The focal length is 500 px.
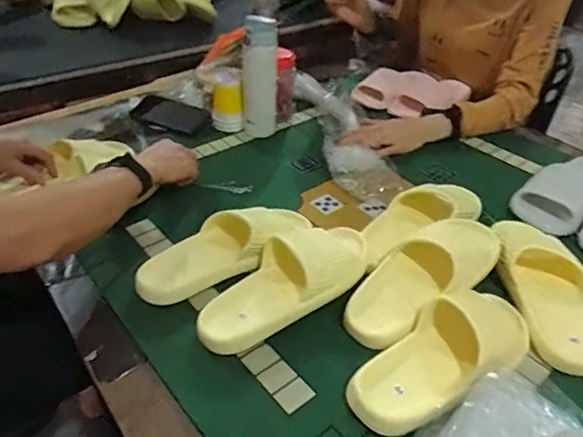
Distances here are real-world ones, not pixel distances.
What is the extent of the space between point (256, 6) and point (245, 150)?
35.2 cm

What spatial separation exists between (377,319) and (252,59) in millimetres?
513

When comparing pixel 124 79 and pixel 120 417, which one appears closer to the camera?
pixel 120 417

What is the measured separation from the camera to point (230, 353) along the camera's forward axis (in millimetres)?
583

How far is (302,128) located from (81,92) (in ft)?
1.464

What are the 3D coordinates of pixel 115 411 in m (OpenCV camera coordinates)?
(-0.186, 0.204, 0.527)

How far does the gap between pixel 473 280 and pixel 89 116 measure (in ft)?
2.555

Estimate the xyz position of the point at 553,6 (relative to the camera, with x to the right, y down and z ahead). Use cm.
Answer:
(49.9, -40.3, 95.1)

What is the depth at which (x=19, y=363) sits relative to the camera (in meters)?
0.746

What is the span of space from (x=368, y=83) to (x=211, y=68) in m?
0.344

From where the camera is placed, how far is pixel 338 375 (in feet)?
1.827

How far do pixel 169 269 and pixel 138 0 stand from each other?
77.3 centimetres

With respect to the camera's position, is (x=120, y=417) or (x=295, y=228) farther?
(x=295, y=228)

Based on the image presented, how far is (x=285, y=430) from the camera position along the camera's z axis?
51.9 centimetres

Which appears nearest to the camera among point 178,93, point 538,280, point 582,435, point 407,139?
point 582,435

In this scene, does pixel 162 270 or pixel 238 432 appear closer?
pixel 238 432

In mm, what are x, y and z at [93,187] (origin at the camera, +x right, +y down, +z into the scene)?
(-251, -39, 631)

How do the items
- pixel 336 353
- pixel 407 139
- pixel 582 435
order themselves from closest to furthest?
1. pixel 582 435
2. pixel 336 353
3. pixel 407 139

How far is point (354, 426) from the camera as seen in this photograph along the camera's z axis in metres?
0.516

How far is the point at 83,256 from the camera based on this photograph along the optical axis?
68.9cm

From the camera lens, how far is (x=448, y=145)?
960 mm

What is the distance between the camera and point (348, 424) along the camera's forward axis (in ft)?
1.702

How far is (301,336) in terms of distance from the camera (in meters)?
0.600
